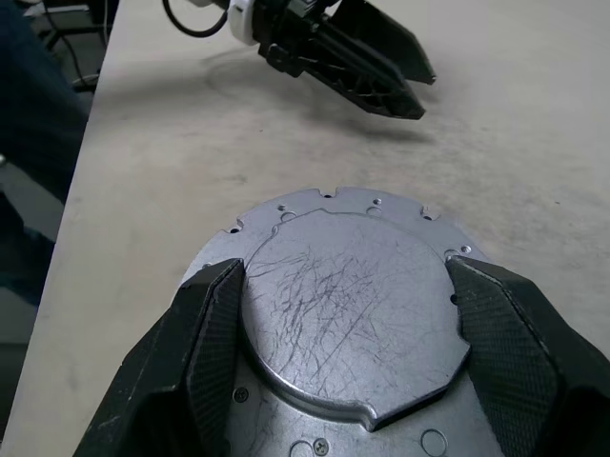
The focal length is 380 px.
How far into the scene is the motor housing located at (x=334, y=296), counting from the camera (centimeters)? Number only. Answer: 9.9
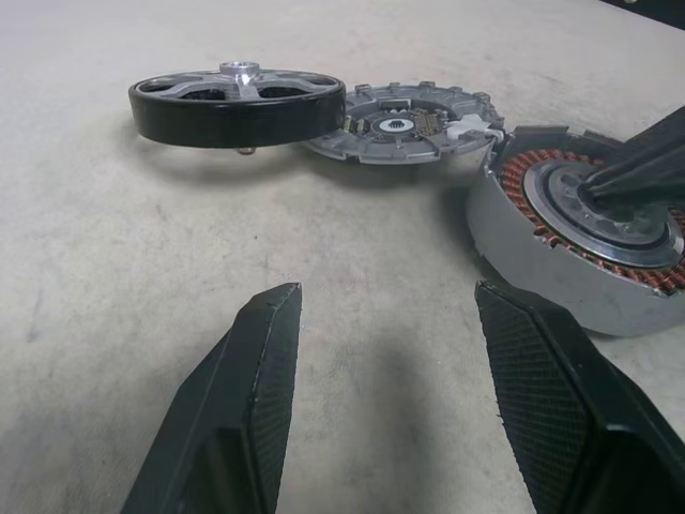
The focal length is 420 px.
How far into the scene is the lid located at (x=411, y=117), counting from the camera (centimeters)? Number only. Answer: 19.4
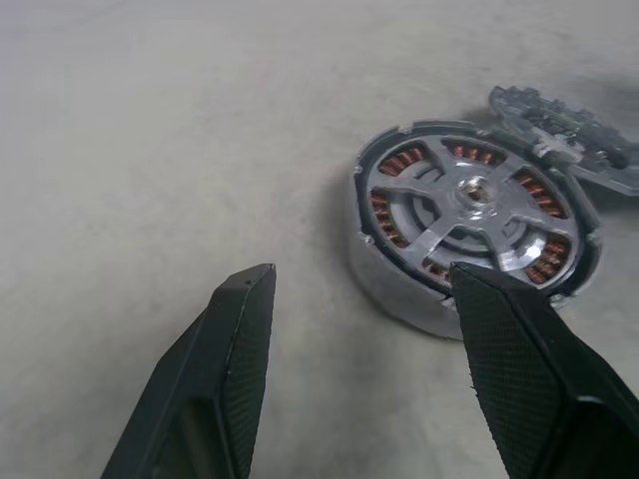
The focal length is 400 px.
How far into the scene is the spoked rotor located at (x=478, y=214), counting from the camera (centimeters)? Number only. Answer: 13.6
